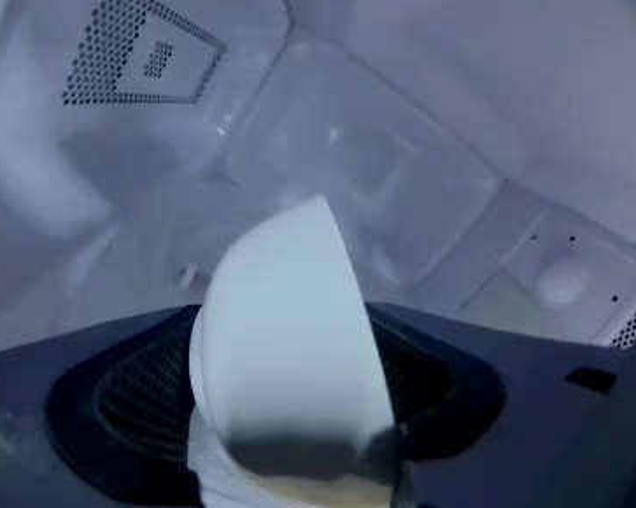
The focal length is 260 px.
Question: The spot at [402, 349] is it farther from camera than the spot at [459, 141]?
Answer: Nope

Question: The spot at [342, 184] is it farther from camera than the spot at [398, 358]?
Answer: Yep

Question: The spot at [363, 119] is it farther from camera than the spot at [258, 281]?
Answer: Yep

